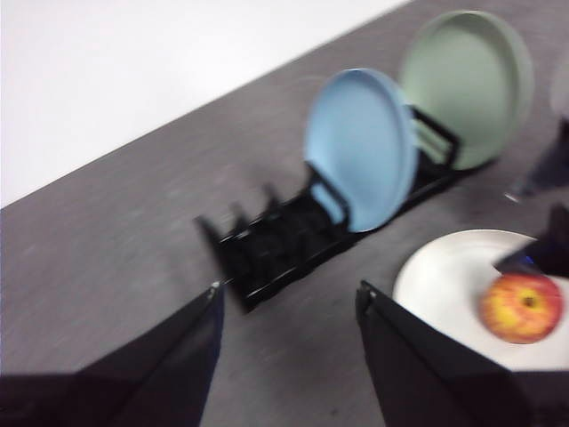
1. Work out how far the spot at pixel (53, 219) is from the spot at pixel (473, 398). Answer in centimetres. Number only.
78.3
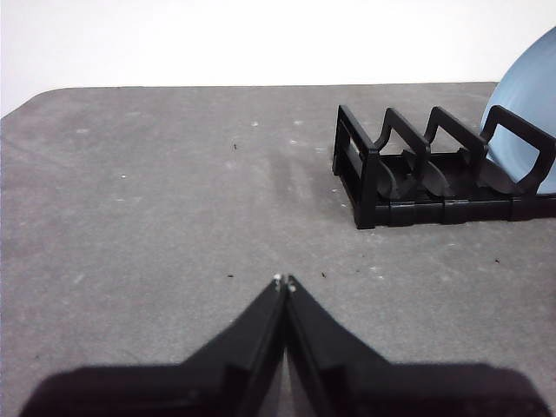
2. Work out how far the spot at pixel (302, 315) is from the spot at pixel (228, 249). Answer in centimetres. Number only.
23.7
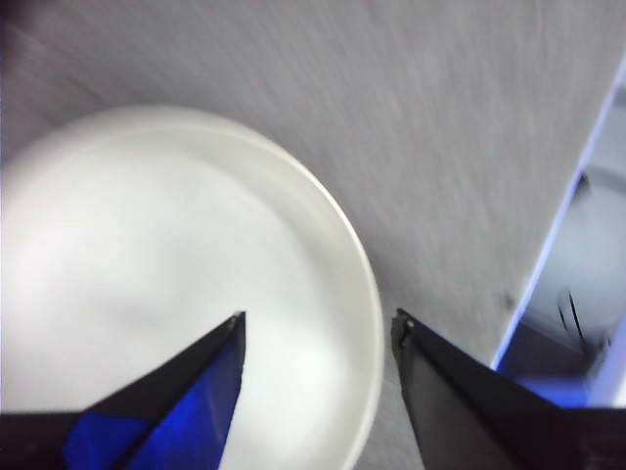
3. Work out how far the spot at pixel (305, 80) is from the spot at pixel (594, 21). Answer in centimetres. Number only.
15.9
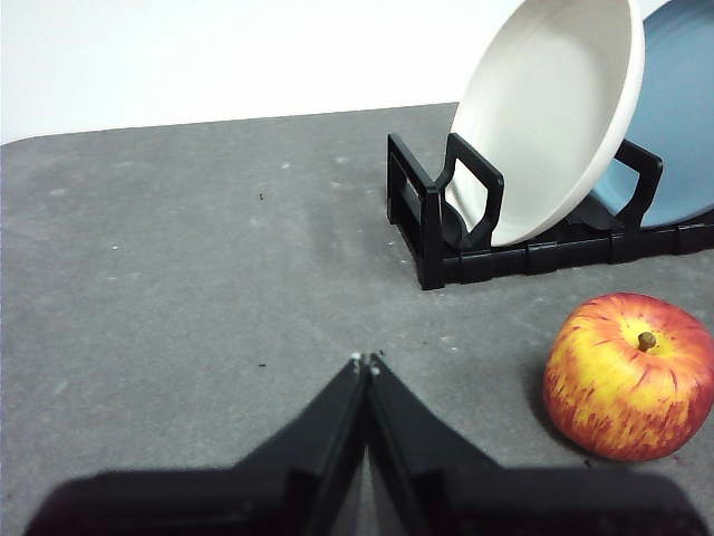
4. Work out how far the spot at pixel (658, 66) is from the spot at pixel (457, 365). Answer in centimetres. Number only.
32.9
